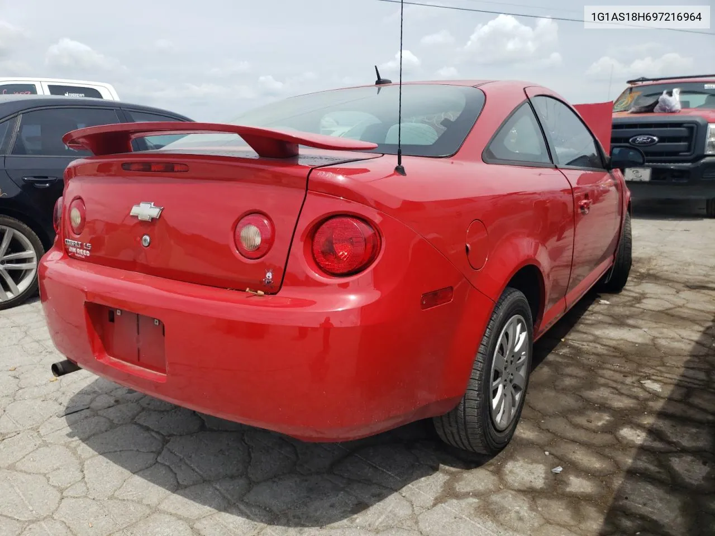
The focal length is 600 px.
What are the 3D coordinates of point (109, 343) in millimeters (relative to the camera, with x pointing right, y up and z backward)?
(-874, -265, -2111)

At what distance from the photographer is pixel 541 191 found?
2545 mm

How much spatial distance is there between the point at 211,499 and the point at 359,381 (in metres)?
0.82

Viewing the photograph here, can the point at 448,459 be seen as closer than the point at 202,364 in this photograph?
No

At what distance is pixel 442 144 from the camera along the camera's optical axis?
224cm

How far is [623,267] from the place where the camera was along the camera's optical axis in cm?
454

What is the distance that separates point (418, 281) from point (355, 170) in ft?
1.26

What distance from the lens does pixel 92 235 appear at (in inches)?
85.7

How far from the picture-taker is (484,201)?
82.7 inches

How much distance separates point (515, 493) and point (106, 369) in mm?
1523

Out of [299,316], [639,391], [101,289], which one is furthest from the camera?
[639,391]

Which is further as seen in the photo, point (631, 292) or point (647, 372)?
point (631, 292)

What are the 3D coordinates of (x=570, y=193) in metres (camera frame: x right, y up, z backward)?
(1.02, 0.36, -2.87)

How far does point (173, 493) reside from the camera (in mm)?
2137

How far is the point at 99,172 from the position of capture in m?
2.19

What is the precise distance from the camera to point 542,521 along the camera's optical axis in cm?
200

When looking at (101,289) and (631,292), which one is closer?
(101,289)

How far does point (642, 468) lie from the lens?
232 centimetres

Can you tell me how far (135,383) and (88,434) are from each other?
733 millimetres

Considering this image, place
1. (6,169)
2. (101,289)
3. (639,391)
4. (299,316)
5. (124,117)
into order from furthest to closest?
(124,117) → (6,169) → (639,391) → (101,289) → (299,316)

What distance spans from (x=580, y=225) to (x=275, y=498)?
1.98 m

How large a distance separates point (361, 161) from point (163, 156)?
2.22ft

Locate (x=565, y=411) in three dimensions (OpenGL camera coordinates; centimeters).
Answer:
(97, -67, -279)
